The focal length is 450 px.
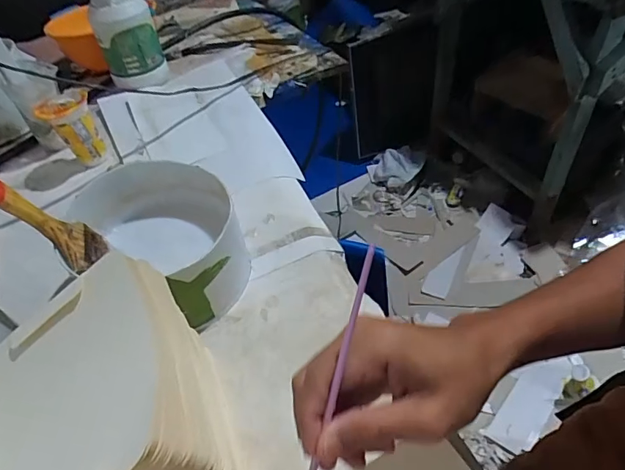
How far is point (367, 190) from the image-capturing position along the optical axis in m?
1.66

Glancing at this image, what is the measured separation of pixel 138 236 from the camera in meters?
0.50

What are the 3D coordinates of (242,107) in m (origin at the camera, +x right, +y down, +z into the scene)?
(-0.114, -0.204, 0.737)

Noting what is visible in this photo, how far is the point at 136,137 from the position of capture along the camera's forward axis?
686 millimetres

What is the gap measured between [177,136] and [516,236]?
42.73 inches

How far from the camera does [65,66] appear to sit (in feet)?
3.02

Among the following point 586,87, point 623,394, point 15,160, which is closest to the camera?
point 623,394

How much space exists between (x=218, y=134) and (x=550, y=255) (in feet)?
3.44

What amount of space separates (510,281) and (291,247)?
3.175 ft

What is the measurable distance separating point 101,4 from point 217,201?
422mm

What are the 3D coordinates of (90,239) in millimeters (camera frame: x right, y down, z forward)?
(-229, 5, 460)

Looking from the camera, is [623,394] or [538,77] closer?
[623,394]

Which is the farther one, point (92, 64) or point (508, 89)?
point (508, 89)

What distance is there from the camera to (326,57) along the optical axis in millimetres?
867

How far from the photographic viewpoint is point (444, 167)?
5.570 feet

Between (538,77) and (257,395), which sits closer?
(257,395)

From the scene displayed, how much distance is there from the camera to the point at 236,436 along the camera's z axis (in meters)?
0.37

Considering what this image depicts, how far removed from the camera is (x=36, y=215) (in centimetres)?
40.0

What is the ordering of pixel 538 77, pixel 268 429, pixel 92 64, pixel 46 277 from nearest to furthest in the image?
pixel 268 429, pixel 46 277, pixel 92 64, pixel 538 77

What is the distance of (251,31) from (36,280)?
736 mm

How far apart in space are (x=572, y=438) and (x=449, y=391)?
297 mm

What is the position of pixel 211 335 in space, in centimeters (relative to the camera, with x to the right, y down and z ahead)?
(-10.3, 10.2, 45.3)

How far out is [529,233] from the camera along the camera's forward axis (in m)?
1.38
